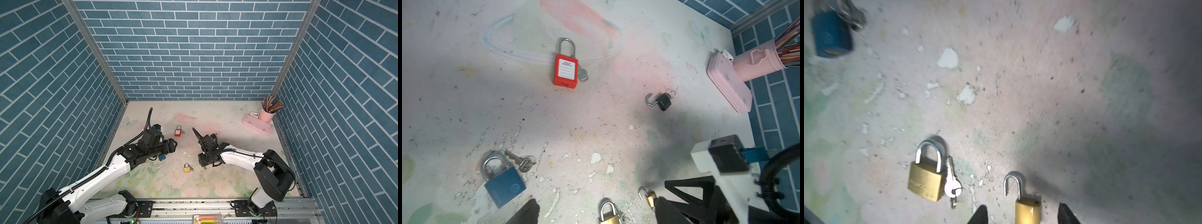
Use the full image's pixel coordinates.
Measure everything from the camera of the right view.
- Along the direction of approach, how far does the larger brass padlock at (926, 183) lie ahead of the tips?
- Approximately 4.2 centimetres.
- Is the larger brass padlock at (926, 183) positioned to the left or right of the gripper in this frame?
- Should be left.
